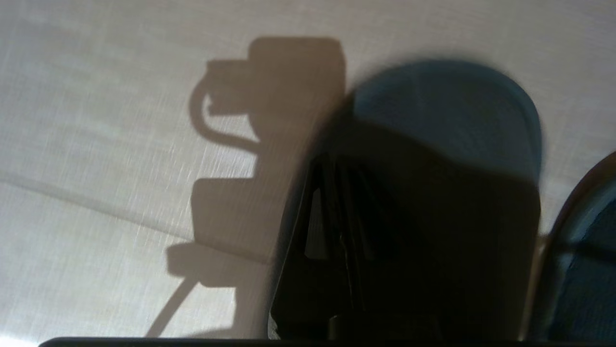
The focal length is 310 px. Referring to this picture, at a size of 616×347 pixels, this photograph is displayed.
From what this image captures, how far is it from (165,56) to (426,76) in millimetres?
110

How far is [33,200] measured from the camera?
0.128 metres

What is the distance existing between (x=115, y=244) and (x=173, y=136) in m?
0.053

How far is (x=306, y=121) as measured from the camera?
0.434ft

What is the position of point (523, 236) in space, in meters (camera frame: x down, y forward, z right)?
(0.031, 0.146, 0.103)

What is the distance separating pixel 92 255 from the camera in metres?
0.131

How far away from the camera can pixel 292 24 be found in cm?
12.8

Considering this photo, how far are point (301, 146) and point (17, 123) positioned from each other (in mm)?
117

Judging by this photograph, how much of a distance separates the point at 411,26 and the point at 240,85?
77mm

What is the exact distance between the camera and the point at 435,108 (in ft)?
0.443

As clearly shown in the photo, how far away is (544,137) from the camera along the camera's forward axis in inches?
5.45

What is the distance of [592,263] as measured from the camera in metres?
0.147

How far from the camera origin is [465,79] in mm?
134

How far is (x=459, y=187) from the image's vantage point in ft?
0.461

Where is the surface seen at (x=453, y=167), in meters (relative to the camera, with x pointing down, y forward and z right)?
(-0.002, 0.139, 0.065)

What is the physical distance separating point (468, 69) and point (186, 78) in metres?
0.121

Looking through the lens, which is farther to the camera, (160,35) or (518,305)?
(518,305)

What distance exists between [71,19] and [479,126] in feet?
0.582

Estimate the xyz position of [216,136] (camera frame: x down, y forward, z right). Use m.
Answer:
(-0.015, 0.130, -0.038)

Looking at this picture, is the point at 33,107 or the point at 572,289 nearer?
the point at 33,107
